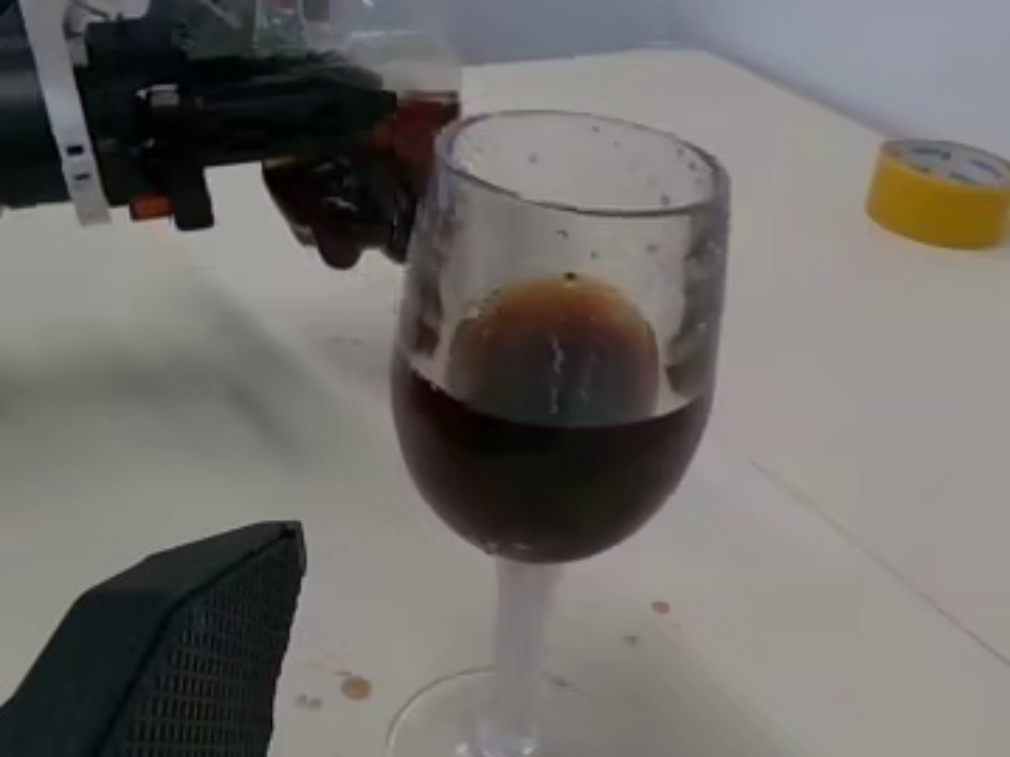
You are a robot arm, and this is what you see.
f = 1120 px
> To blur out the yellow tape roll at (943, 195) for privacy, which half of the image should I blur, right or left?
right
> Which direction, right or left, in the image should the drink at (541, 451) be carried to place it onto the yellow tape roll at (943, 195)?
right
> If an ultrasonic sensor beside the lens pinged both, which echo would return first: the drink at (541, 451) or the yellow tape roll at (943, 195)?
the drink
